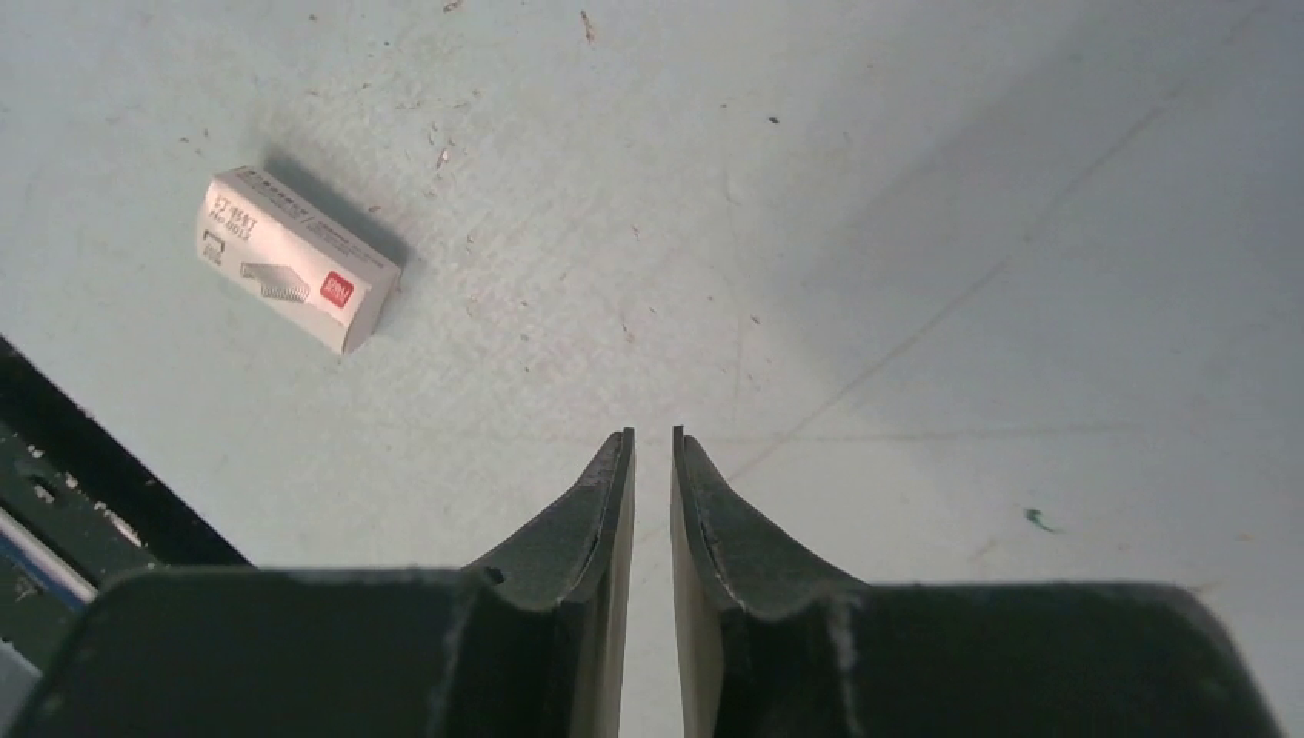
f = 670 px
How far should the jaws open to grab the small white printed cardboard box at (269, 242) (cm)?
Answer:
3.2 cm
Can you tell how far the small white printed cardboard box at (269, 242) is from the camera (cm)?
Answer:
18.9 cm
